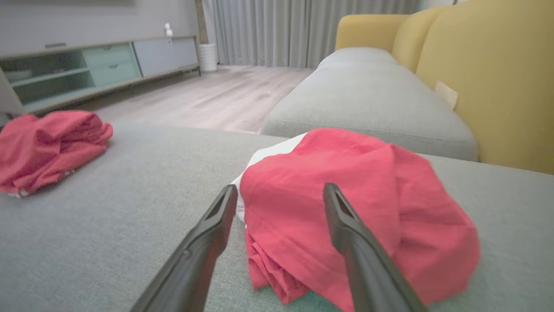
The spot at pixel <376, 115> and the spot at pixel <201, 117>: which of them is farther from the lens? The spot at pixel <201, 117>.
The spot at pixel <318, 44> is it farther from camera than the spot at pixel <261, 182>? Yes.
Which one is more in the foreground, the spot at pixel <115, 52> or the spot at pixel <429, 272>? The spot at pixel <429, 272>.
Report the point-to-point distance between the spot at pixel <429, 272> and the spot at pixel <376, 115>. 0.49 m.
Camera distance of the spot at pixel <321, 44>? 3.27 m.
